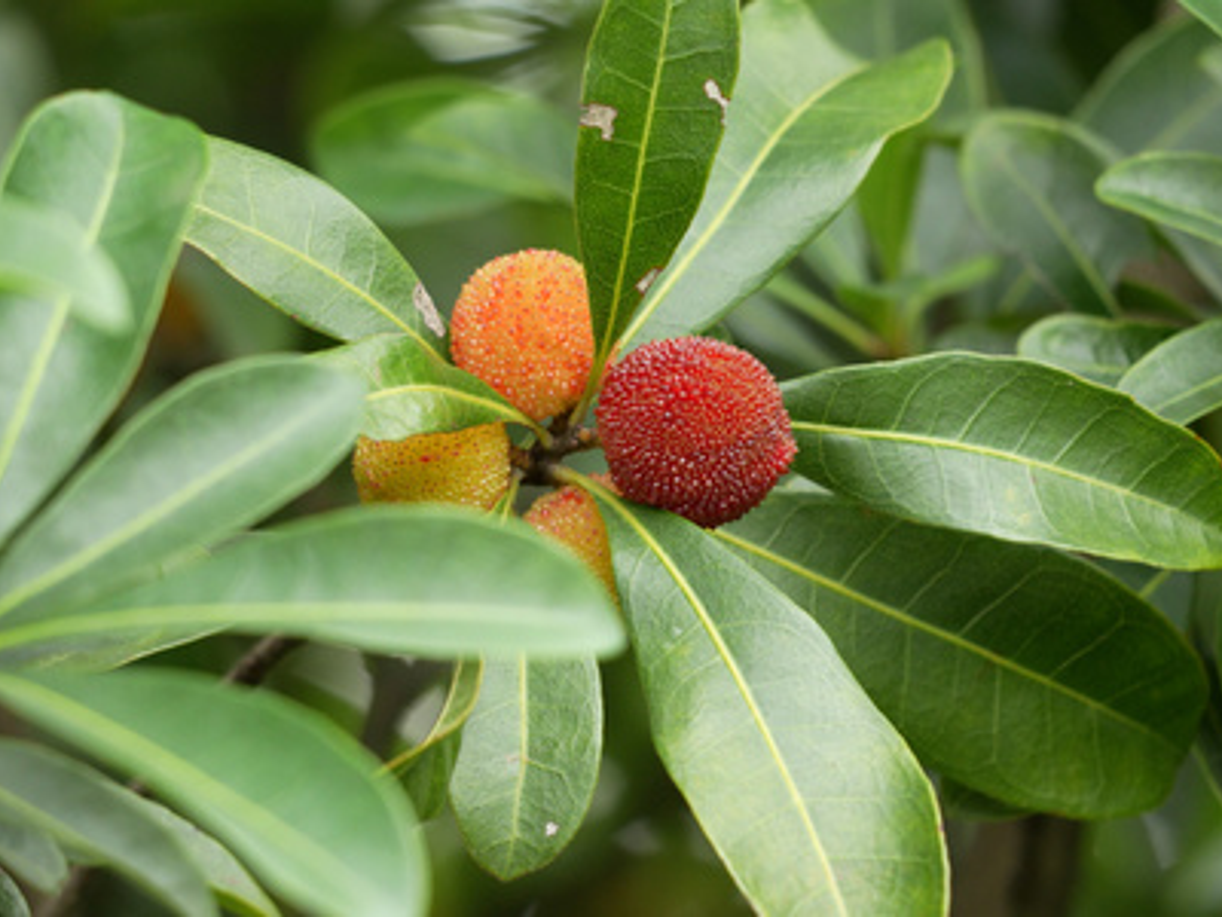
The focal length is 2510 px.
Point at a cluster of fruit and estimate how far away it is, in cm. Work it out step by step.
Pixel: (643, 414)
Endpoints: (362, 438), (792, 438)
Size in the image = 792 - 362 = 430 px
Physical size ≈ 4.6 cm
Depth = focal length × physical size / size in the image = 2510 × 4.6 / 430 = 26.9 cm
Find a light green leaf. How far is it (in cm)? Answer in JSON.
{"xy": [358, 588], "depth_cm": 20.9}
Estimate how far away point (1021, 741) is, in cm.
28.9
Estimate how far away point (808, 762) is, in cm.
25.5
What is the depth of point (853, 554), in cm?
28.9
